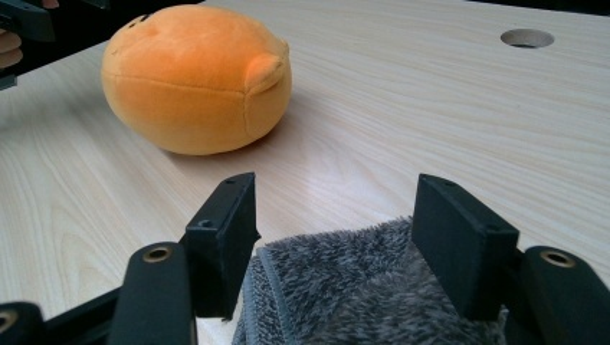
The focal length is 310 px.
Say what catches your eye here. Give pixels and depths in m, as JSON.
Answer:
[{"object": "towel", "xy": [346, 286], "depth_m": 0.147}]

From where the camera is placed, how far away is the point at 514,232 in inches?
2.66

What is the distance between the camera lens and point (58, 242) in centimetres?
22.5

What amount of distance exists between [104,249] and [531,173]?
295mm

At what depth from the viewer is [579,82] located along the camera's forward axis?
0.878ft

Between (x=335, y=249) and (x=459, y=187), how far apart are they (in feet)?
0.282

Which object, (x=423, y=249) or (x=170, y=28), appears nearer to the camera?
(x=423, y=249)

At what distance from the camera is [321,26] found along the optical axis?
0.438m

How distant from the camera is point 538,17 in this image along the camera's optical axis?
1.193 feet

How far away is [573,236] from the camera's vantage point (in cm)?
17.3

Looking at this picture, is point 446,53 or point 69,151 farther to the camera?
point 446,53

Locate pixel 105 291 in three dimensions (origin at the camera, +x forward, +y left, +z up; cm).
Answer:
(19.2, 12.3, -7.3)

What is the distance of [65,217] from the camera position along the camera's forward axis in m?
0.243

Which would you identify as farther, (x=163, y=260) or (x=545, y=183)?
(x=545, y=183)

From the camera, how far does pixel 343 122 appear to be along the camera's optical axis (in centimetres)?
27.6

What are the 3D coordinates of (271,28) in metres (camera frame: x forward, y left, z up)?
(0.463, 0.050, 0.214)

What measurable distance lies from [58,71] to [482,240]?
0.601 m

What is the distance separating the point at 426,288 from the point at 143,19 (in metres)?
0.238
